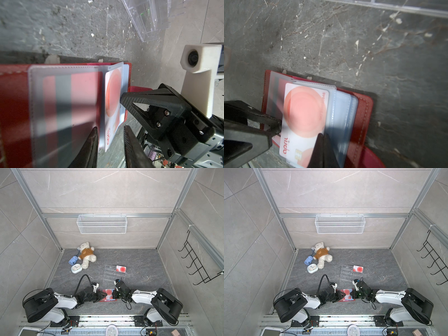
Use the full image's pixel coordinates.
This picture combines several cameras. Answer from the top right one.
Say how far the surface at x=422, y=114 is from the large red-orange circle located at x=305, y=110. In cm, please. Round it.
approximately 10cm
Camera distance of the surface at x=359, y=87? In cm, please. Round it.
approximately 9cm
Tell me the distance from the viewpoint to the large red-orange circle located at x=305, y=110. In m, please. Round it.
approximately 0.10m
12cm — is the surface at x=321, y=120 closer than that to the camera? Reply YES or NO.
YES
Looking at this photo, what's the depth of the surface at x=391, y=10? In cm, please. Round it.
approximately 8cm
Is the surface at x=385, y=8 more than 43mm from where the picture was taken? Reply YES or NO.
YES
